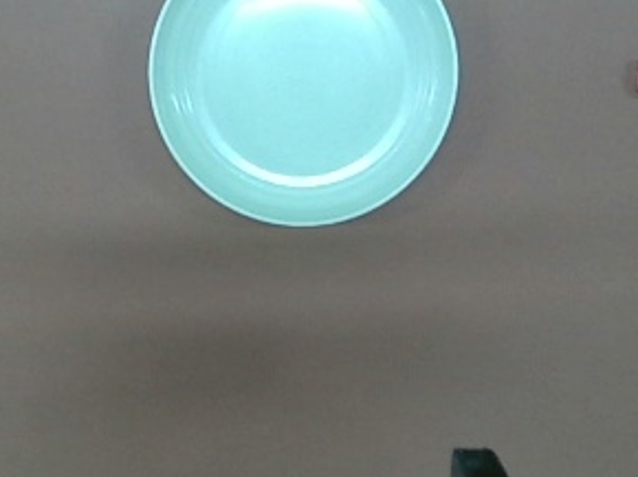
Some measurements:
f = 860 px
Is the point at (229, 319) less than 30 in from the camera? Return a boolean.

True

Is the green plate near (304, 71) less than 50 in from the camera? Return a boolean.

True

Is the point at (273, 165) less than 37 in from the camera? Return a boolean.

True

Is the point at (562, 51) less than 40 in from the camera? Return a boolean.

True

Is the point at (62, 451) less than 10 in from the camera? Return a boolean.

False

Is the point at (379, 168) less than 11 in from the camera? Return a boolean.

False

